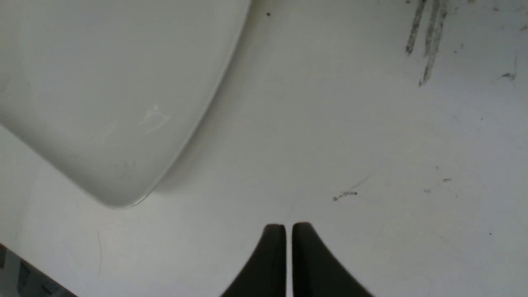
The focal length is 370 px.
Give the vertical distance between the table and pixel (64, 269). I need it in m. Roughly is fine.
0.00 metres
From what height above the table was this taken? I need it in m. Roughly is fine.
0.26 metres
